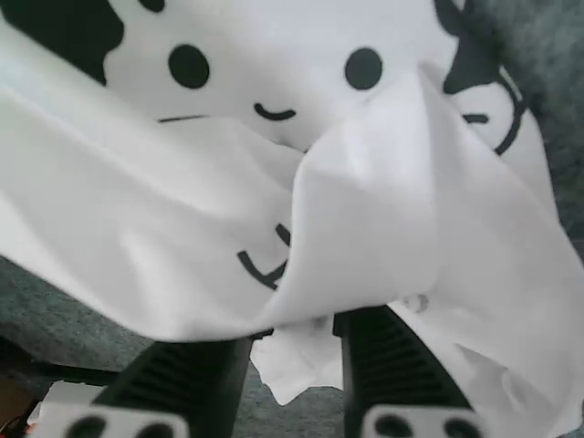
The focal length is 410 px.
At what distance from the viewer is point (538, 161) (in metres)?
0.12

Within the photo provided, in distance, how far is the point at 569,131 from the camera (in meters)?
0.12

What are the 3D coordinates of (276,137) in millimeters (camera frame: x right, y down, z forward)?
(-8, -26, 131)

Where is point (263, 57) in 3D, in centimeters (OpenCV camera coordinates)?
(-1.0, -4.5, 11.3)

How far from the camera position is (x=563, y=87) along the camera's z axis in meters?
0.11

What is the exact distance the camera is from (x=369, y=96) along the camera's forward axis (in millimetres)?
118

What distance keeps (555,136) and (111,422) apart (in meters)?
0.13

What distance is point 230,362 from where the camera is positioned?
0.11 meters

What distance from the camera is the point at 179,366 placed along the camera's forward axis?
0.10 meters

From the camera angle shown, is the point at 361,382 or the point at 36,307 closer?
the point at 361,382

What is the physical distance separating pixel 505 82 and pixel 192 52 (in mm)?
84

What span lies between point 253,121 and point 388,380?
8.3 centimetres

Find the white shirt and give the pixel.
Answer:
(383,182)

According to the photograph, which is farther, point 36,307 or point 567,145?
point 36,307

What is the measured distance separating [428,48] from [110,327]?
7.60 inches

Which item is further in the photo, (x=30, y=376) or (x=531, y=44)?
(x=30, y=376)

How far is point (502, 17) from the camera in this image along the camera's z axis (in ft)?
0.33

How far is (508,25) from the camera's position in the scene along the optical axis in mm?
102
